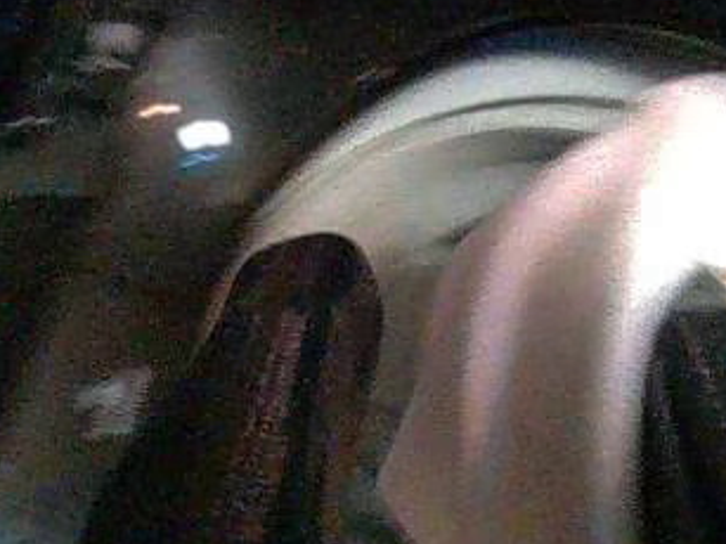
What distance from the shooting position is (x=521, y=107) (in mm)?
398

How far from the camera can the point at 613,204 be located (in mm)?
82

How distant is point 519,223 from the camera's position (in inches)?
3.58

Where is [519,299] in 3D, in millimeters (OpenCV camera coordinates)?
(14, 2, 85)

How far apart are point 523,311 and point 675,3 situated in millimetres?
271

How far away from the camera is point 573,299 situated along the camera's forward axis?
0.079m

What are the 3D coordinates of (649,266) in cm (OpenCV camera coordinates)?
(2.2, -0.1, 7.5)

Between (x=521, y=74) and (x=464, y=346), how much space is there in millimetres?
309

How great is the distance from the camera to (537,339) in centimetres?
8.1

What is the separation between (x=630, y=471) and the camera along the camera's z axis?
0.072m

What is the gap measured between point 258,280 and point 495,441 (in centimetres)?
2.4

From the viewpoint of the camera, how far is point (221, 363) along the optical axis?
0.245ft

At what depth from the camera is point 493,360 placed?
0.086m

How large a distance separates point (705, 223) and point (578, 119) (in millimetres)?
315

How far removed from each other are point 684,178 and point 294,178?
0.380m

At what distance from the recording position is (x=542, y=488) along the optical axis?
7.8 cm

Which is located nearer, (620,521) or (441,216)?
(620,521)

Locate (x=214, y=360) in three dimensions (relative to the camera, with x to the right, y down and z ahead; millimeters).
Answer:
(-11, 7, 75)

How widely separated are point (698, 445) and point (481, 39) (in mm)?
335
